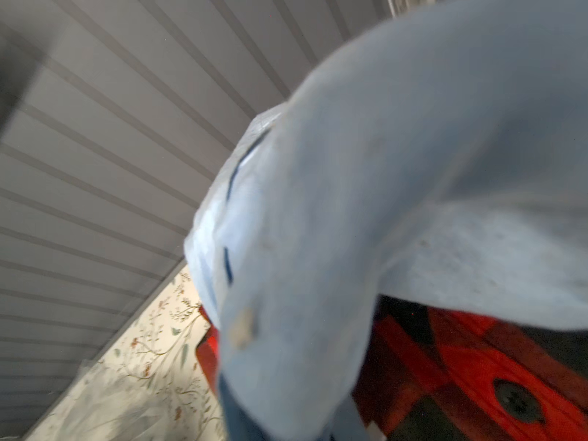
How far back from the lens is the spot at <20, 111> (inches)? 10.1 in, roughly.
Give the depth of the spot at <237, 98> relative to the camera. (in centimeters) The camera is 34.4 cm from the spot at <237, 98>.
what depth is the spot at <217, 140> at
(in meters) Looks like 0.365 m.
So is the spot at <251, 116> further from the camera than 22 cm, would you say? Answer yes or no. Yes.
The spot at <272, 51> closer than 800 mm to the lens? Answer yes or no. Yes.
